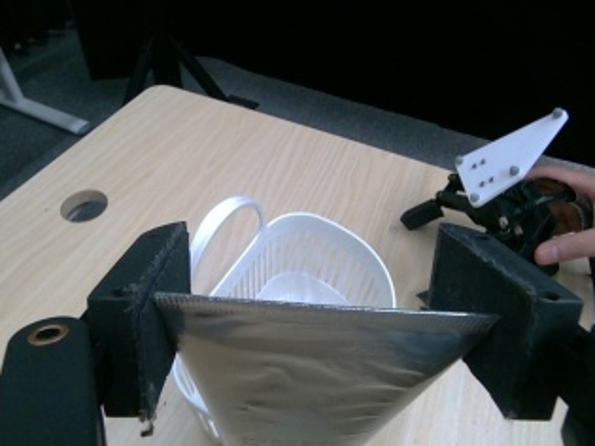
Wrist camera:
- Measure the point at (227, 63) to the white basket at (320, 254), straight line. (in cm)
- About 163.8 cm
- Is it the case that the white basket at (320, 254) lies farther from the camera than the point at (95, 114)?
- No
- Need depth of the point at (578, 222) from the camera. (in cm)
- About 36.4 cm
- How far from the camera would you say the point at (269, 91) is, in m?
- About 1.647 m
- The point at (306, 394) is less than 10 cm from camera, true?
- Yes
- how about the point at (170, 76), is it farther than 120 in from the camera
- No
